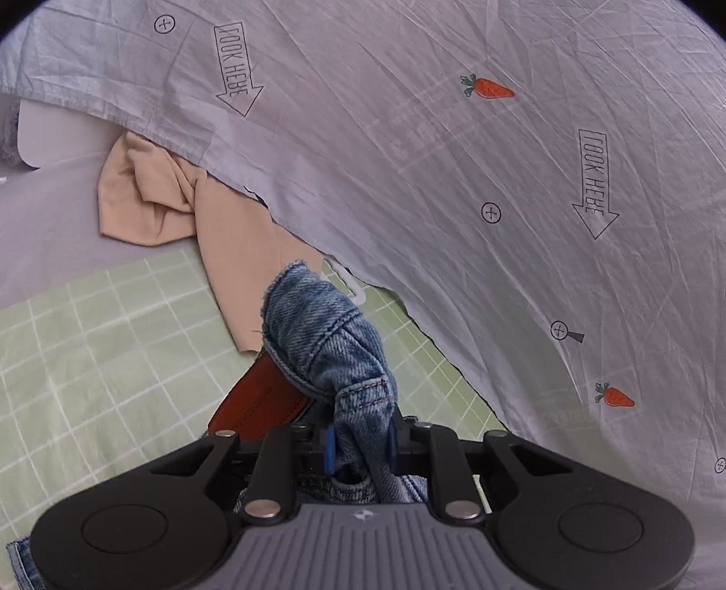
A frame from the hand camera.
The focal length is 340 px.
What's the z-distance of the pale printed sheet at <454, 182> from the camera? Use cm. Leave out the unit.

41.4

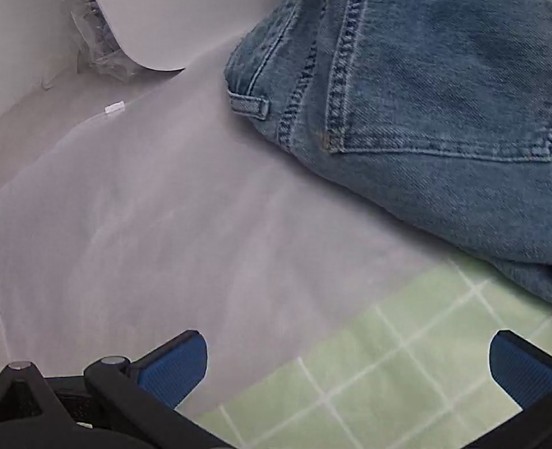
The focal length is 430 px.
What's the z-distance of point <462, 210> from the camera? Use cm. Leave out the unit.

19.3

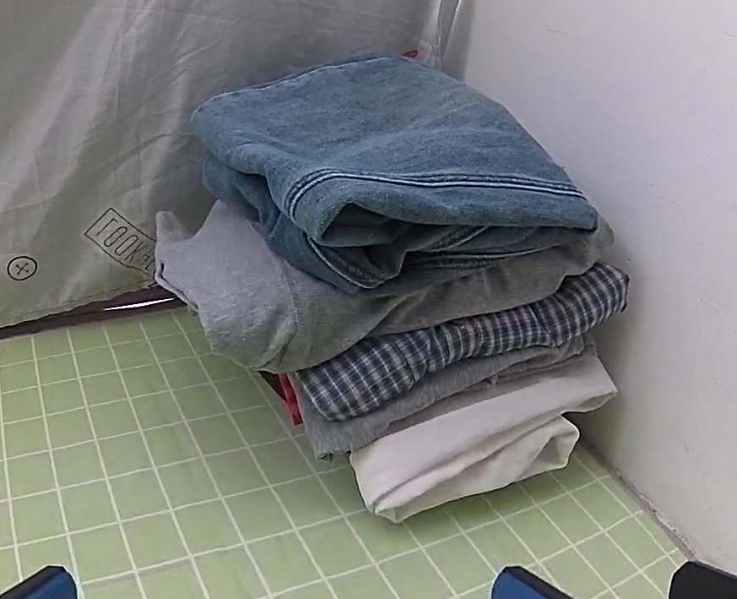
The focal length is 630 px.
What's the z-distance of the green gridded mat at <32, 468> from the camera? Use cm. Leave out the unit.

41.5

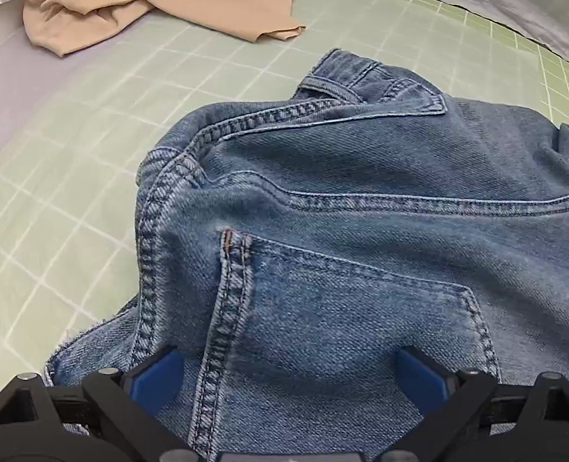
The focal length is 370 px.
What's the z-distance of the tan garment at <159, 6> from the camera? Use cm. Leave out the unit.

35.5

